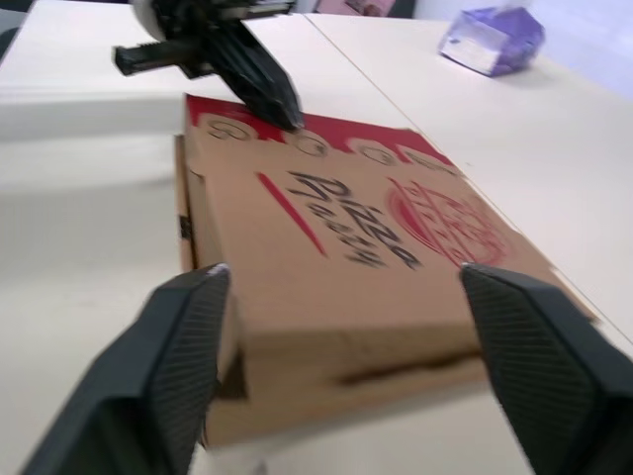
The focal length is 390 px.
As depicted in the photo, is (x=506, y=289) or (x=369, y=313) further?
(x=369, y=313)

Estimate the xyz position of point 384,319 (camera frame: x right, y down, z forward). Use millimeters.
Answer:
(23, 27, 135)

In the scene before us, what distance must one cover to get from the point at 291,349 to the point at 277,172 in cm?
10.0

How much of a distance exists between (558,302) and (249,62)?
21.0cm

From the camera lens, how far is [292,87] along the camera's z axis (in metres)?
0.238

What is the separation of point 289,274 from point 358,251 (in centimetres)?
3.8

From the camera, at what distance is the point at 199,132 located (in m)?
0.197

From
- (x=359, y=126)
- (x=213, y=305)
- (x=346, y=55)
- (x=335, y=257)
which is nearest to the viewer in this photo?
(x=213, y=305)

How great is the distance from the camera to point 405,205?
212 millimetres

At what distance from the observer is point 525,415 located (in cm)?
7.3

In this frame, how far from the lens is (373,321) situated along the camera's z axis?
0.132 m

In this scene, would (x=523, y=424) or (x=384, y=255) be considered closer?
(x=523, y=424)

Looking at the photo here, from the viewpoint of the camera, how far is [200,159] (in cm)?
17.8

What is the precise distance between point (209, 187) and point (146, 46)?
0.393 feet

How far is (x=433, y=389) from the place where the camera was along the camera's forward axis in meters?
0.177

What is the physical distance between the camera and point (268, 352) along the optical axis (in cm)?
11.5

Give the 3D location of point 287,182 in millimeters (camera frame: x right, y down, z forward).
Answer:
(-14, -28, 188)

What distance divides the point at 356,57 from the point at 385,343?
1.665ft

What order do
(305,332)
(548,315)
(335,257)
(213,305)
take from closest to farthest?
1. (548,315)
2. (213,305)
3. (305,332)
4. (335,257)

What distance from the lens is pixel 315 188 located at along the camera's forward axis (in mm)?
193

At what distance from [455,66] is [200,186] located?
537 mm

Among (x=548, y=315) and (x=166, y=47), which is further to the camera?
(x=166, y=47)

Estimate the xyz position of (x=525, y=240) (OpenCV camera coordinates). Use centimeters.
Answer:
(12.3, 0.0, 22.7)
